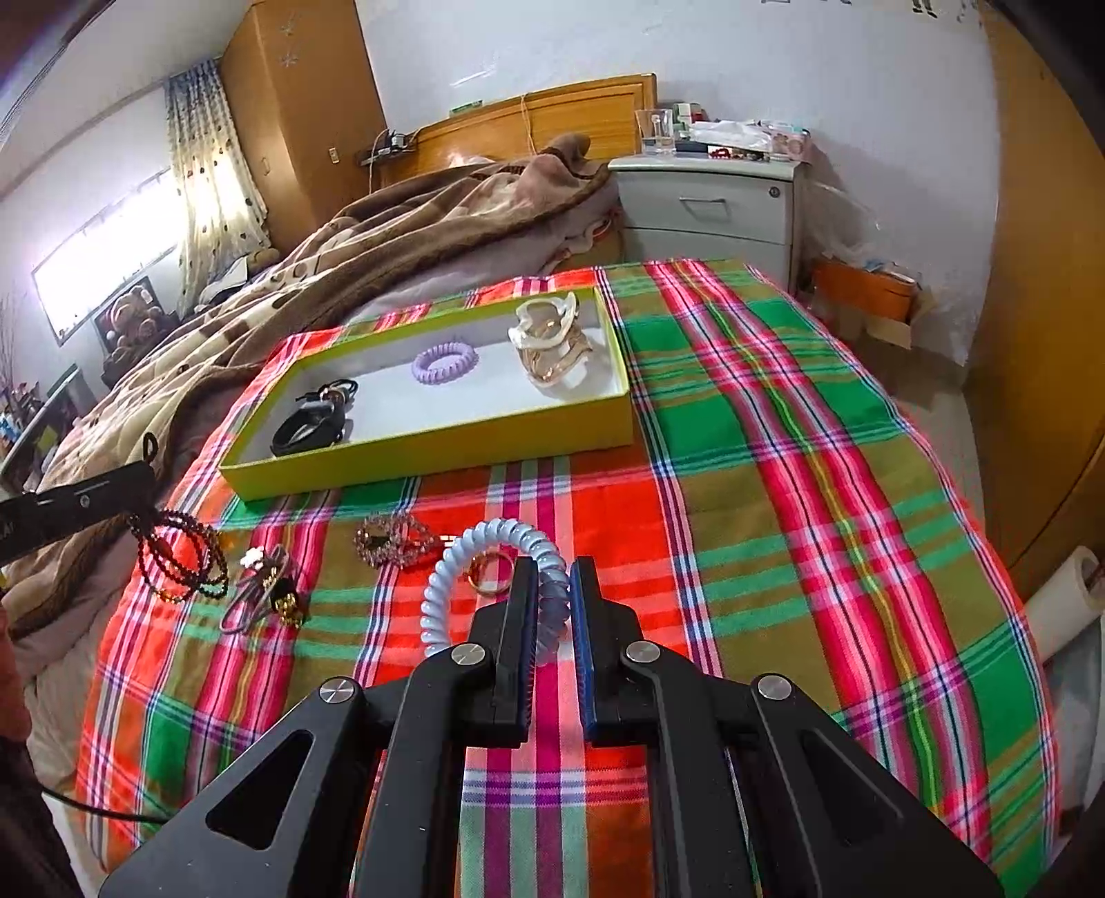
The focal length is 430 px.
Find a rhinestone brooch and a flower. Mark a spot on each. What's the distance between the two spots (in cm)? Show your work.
Rhinestone brooch: at (391, 539), depth ≈ 19.3 cm
Flower: at (266, 595), depth ≈ 17.8 cm
Offset across the image ≈ 7.8 cm
Depth offset = 19.3 - 17.8 = 1.5 cm
Distance = sqrt(offset across the image^2 + depth offset^2) = sqrt(7.8^2 + 1.5^2) = 7.9 cm
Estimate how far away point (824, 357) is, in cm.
24.7
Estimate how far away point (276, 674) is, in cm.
15.5
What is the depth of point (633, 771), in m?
0.113
